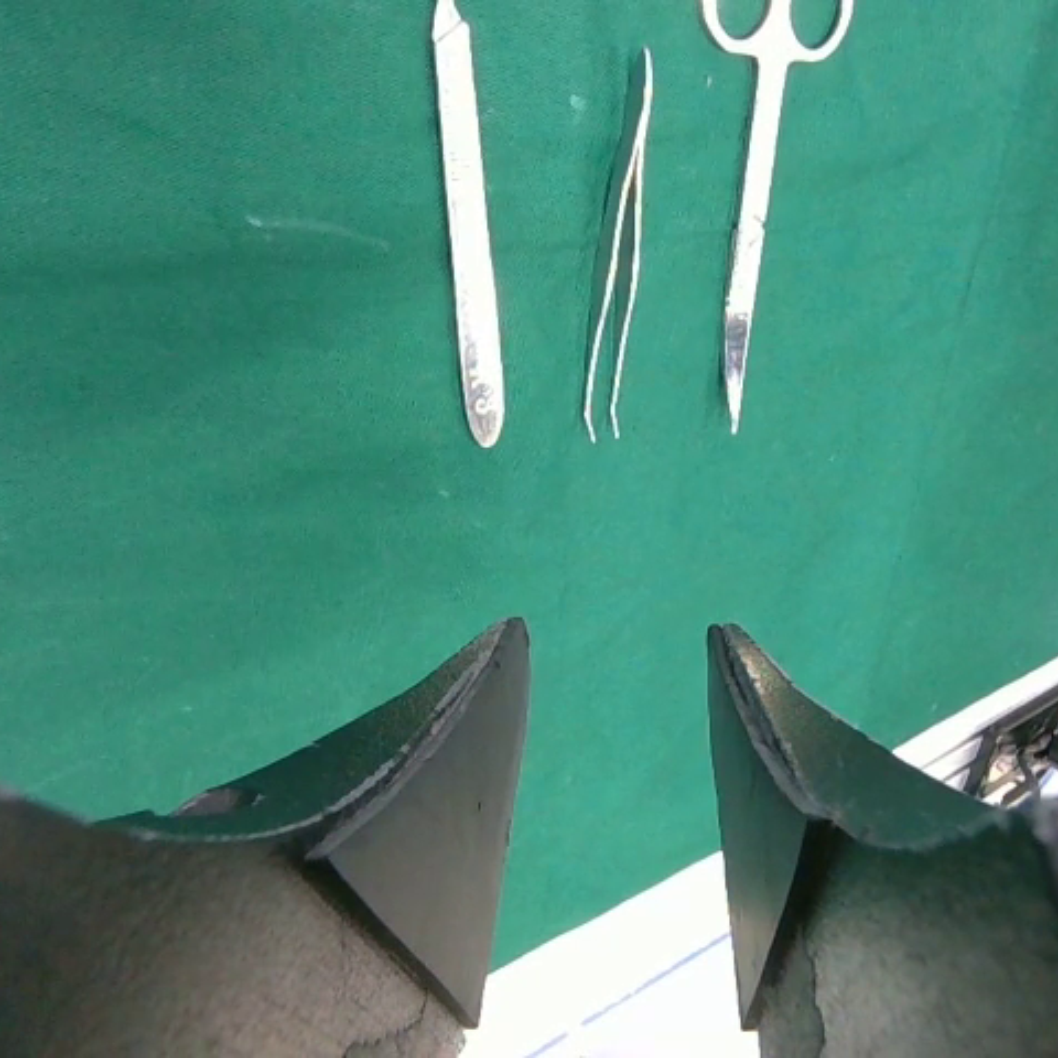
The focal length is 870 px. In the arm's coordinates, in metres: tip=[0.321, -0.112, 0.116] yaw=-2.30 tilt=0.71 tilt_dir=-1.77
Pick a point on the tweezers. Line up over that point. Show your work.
Tweezers: pixel (618, 265)
Going straight down, the gripper lands at: (398, 438)
Offset right in the image ≈ 0.066 m
Offset up in the image ≈ 0.034 m
Image right, in the arm's axes = (cos(yaw), sin(yaw)) = (cos(-2.30), sin(-2.30)) = (-0.666, -0.746)
Image up, in the arm's axes = (-sin(yaw), cos(yaw)) = (0.746, -0.666)
Move = offset right × image right + offset up × image up = 0.066 × (-0.666, -0.746) + 0.034 × (0.746, -0.666) = (-0.019, -0.072) m
Goal = tip + move = (0.321, -0.112) + (-0.019, -0.072) = (0.302, -0.184) m
Length of the move = √((-0.019)² + (-0.072)²) = 0.074 m
Already lined up (within 0.02 m)? 0.074 ≥ 0.02, so no
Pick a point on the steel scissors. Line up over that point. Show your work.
Steel scissors: pixel (774, 45)
Going straight down, the gripper lands at: (398, 438)
Offset right in the image ≈ 0.117 m
Offset up in the image ≈ 0.086 m
Image right, in the arm's axes = (cos(yaw), sin(yaw)) = (cos(-2.30), sin(-2.30)) = (-0.666, -0.746)
Image up, in the arm's axes = (-sin(yaw), cos(yaw)) = (0.746, -0.666)
Move = offset right × image right + offset up × image up = 0.117 × (-0.666, -0.746) + 0.086 × (0.746, -0.666) = (-0.014, -0.145) m
Goal = tip + move = (0.321, -0.112) + (-0.014, -0.145) = (0.307, -0.257) m
Length of the move = √((-0.014)² + (-0.145)²) = 0.146 m
Already lined up (within 0.02 m)? 0.146 ≥ 0.02, so no
